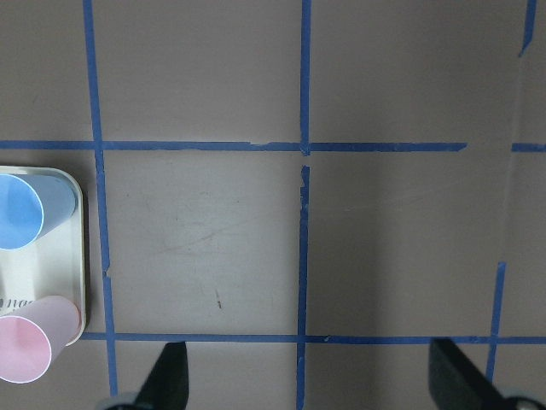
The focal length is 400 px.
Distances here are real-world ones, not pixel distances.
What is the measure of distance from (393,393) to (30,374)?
427mm

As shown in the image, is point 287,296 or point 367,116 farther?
point 287,296

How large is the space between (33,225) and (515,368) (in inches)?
24.10

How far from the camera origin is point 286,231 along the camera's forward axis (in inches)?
18.69

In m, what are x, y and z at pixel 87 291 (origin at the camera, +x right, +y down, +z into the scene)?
(-0.234, 0.106, 0.492)

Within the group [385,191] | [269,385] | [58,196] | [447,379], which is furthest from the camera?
[269,385]

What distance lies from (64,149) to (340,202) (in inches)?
12.97

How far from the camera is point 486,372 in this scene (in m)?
0.502

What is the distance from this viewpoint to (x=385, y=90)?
17.53 inches

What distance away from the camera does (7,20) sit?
1.437 ft

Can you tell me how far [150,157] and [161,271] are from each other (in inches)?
5.46

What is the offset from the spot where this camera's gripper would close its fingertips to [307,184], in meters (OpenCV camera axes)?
(0.025, -0.083, 0.304)

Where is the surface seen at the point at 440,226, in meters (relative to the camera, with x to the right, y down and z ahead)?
(0.197, 0.024, 0.471)

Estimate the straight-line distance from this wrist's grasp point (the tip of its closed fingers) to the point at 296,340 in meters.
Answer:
0.356

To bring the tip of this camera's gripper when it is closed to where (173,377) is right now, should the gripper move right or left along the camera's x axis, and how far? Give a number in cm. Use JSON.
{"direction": "left", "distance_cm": 4.5}

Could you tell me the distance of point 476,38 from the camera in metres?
0.434

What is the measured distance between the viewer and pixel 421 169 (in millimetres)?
460

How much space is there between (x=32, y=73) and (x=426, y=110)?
448 mm

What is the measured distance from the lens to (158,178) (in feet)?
1.530

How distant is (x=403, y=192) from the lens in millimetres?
464

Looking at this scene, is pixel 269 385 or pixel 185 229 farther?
pixel 269 385

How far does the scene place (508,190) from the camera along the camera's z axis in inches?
18.21

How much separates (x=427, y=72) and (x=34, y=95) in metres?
0.446

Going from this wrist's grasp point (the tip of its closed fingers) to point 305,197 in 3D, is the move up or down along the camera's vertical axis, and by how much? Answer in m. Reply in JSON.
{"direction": "up", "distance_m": 0.068}

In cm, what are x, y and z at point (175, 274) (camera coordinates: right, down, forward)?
(-12.3, 8.4, 48.6)

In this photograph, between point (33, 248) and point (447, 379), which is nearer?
point (447, 379)

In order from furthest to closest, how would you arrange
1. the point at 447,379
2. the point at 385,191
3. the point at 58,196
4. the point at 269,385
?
the point at 269,385 > the point at 385,191 > the point at 58,196 > the point at 447,379
